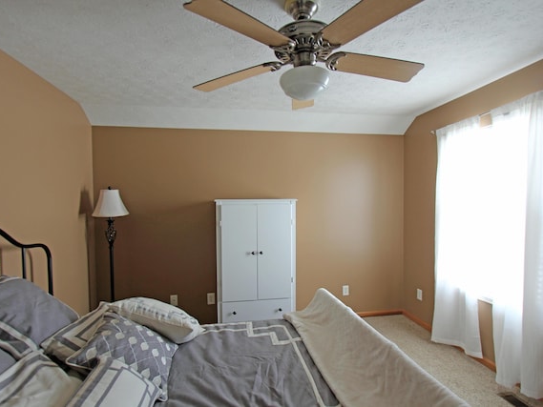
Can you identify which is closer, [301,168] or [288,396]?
[288,396]

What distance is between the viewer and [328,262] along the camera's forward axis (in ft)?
12.0

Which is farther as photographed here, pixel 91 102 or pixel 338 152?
pixel 338 152

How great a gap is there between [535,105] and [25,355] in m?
3.28

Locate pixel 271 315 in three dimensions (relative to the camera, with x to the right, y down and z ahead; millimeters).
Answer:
(-2, 1167, 3073)

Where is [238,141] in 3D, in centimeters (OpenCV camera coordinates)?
(-39, -72, 342)

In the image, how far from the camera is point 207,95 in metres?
2.76

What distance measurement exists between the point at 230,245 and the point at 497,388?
249 cm

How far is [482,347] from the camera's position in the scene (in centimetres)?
265

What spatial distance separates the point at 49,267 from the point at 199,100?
188cm

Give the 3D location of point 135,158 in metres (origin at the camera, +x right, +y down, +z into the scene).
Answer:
(-1.50, -0.49, 3.23)

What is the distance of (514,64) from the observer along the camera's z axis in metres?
2.19

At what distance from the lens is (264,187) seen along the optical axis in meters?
3.49

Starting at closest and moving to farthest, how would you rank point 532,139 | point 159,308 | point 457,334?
point 159,308
point 532,139
point 457,334

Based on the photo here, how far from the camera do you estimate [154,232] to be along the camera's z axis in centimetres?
329

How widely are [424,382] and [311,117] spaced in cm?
283

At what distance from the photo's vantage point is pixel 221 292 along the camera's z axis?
2981mm

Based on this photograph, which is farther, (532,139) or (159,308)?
(532,139)

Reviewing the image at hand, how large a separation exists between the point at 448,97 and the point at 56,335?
3543 millimetres

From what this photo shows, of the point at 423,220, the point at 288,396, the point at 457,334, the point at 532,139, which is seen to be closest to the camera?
the point at 288,396

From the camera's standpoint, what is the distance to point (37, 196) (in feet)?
7.16

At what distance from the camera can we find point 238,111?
10.5ft

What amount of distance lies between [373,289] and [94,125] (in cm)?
377
